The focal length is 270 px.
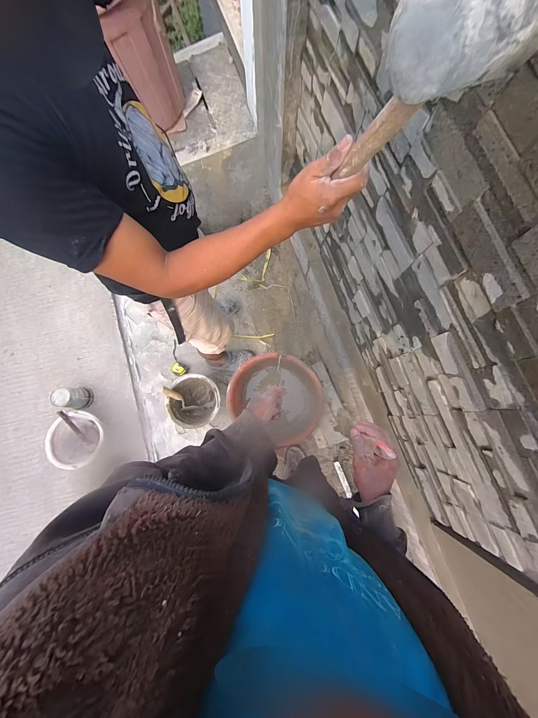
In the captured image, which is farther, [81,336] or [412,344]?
[81,336]

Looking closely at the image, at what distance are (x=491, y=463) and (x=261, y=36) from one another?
1.50 meters

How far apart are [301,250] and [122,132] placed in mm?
1010

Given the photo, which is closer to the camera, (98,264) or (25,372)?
(98,264)

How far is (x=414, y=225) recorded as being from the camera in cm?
63.2

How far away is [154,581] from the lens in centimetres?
13.8

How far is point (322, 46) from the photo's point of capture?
0.73 m

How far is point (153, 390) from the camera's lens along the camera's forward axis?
53.85 inches

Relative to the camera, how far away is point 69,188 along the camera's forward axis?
324 mm

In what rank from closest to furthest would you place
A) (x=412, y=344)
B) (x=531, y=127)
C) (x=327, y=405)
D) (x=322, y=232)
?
(x=531, y=127) < (x=412, y=344) < (x=322, y=232) < (x=327, y=405)

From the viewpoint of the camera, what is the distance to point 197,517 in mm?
184

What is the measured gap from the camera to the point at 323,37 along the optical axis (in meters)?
0.72

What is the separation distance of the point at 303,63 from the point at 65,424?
165.5cm

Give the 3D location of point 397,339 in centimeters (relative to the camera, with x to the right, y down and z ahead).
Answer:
(41.0, -6.2, 85.3)

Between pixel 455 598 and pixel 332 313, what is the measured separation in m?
1.15

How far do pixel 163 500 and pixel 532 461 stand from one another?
695 mm

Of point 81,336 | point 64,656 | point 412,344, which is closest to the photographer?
point 64,656

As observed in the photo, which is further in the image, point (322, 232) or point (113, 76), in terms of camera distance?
point (322, 232)

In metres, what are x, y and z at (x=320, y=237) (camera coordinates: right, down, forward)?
(0.226, -0.531, 1.164)

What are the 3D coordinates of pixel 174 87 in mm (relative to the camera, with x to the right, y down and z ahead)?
(-412, -1191, 1171)

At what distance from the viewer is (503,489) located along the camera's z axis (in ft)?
2.03

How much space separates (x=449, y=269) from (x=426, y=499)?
856mm

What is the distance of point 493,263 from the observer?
1.537 feet
